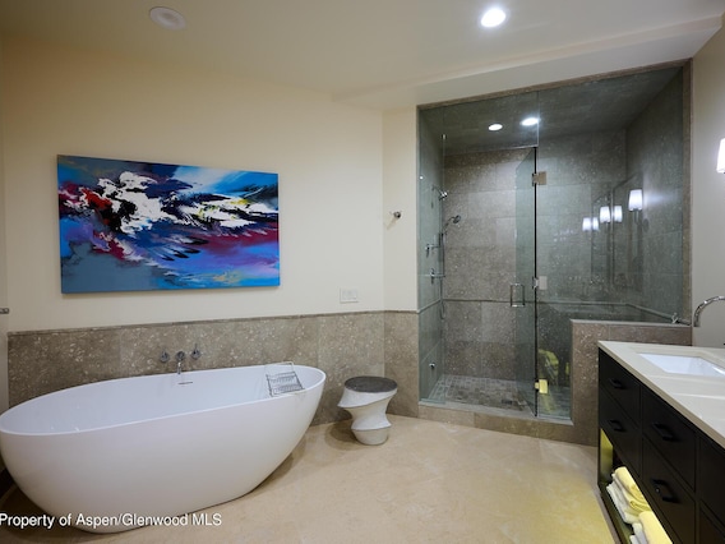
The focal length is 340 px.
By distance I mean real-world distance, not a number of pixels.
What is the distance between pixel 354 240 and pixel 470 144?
1714 millimetres

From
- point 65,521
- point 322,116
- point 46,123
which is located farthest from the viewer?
point 322,116

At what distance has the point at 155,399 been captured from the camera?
223 cm

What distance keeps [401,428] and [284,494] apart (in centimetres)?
113

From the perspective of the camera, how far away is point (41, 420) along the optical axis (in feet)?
6.06

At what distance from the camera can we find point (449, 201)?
3.81 metres

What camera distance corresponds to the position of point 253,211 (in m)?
2.61

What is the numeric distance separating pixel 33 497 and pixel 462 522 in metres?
2.09

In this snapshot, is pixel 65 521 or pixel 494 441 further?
pixel 494 441

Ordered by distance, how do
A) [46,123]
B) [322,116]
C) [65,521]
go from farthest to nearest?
[322,116]
[46,123]
[65,521]

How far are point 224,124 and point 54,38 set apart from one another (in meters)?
1.07

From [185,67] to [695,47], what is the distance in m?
3.45

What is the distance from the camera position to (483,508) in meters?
1.88

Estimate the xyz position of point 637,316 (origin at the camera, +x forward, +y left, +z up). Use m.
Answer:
(2.91, -2.34, -0.38)

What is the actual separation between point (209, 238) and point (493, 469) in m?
2.56

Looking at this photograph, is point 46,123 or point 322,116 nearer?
point 46,123

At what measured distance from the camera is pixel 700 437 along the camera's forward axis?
3.44ft

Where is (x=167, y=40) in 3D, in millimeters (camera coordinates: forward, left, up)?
(2127, 1252, 1487)

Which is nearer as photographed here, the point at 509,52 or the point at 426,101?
the point at 509,52

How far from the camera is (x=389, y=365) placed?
3.02 meters

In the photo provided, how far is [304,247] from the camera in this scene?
2807 millimetres

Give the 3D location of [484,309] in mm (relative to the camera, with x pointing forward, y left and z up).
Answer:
(3783, -1359, -421)

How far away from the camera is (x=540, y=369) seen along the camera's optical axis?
3185 millimetres
